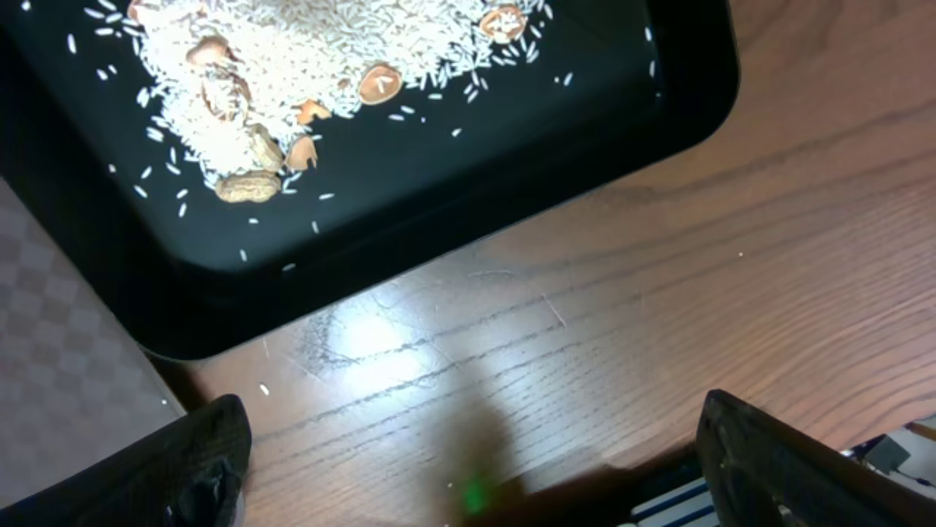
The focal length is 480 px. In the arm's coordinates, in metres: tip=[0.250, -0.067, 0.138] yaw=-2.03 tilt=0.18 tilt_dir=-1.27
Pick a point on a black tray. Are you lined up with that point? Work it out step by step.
Black tray: pixel (430, 189)
Spot straight below the gripper: (428, 264)
Error right in the picture ≈ 0.004 m
Error up in the picture ≈ 0.026 m
Picture right, in the arm's axes = (cos(yaw), sin(yaw)) = (cos(-2.03), sin(-2.03)) = (-0.443, -0.896)
Picture up, in the arm's axes = (-sin(yaw), cos(yaw)) = (0.896, -0.443)
Move = error right · picture right + error up · picture up = 0.004 · (-0.443, -0.896) + 0.026 · (0.896, -0.443) = (0.022, -0.015) m
Target = tip + move = (0.250, -0.067) + (0.022, -0.015) = (0.272, -0.082) m
Distance to move = √(0.022² + (-0.015)²) = 0.027 m
Lined up (within 0.02 m)? 0.027 ≥ 0.02, so no
